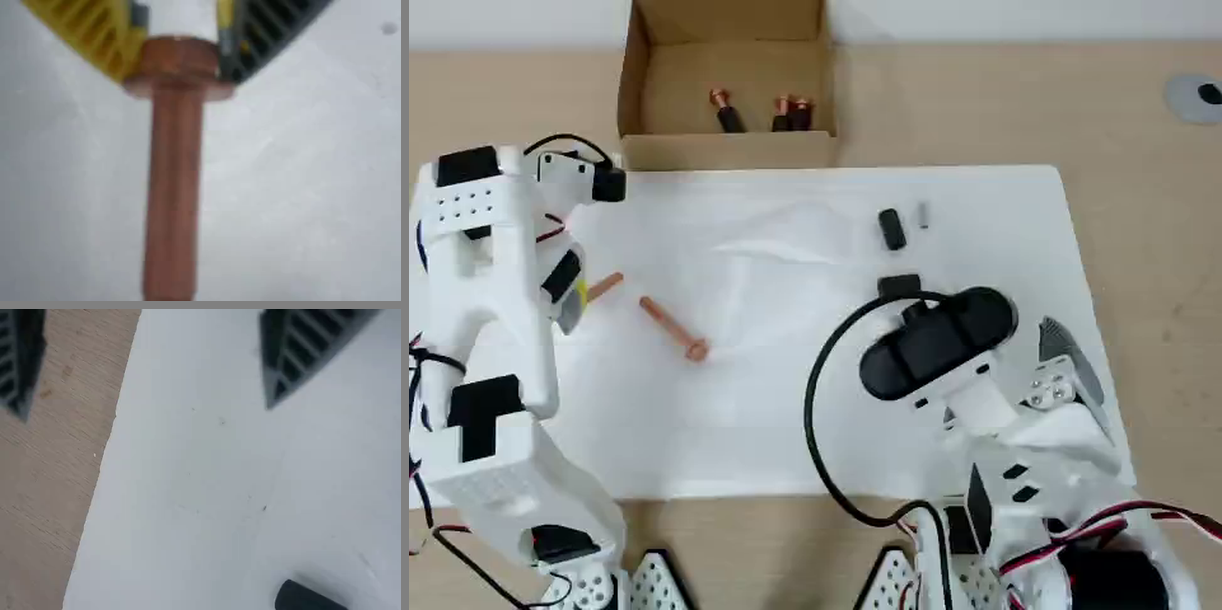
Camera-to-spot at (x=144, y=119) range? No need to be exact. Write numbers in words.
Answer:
one hundred sixty-three millimetres
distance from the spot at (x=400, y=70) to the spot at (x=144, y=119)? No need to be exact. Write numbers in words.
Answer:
one hundred fifty-four millimetres
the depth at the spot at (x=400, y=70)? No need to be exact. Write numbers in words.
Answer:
one hundred sixty-nine millimetres
